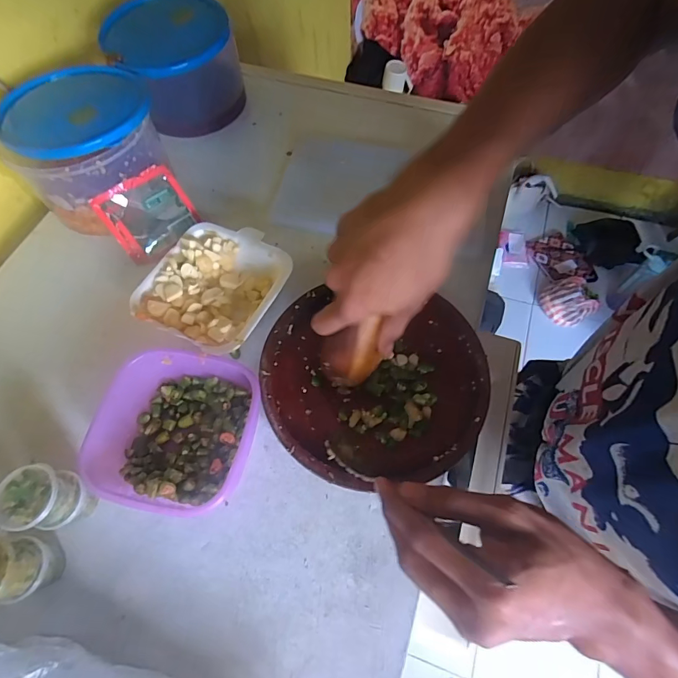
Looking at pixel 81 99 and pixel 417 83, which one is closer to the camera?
pixel 81 99

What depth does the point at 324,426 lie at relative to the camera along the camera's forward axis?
34.0 centimetres

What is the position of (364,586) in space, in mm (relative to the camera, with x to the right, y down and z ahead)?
(19, 186, 304)

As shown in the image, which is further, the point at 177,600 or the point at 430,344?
the point at 430,344

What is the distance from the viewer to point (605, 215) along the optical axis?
5.464 feet

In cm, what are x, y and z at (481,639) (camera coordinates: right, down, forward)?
(7.1, 15.0, 20.2)

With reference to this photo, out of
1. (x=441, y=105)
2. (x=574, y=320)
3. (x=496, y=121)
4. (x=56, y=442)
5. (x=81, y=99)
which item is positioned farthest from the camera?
(x=574, y=320)

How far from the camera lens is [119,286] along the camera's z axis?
17.02 inches

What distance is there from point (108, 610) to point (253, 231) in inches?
13.53

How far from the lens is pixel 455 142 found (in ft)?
0.808

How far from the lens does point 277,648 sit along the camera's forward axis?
0.287 m

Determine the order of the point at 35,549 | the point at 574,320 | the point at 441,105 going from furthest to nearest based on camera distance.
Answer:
the point at 574,320, the point at 441,105, the point at 35,549

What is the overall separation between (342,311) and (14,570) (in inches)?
10.83

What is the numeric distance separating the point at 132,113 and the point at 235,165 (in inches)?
4.94

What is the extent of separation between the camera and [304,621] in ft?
0.964

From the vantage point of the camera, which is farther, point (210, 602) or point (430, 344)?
point (430, 344)

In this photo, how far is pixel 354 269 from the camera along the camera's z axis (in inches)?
10.70

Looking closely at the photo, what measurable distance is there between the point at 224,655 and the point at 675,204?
6.509ft

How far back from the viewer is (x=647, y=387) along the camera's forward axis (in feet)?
0.859

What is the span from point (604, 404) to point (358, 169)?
0.354 meters

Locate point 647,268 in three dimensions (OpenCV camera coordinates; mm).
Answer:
(965, -219, 1272)

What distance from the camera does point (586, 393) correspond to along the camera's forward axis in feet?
1.104

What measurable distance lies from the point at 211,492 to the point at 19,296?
311 mm
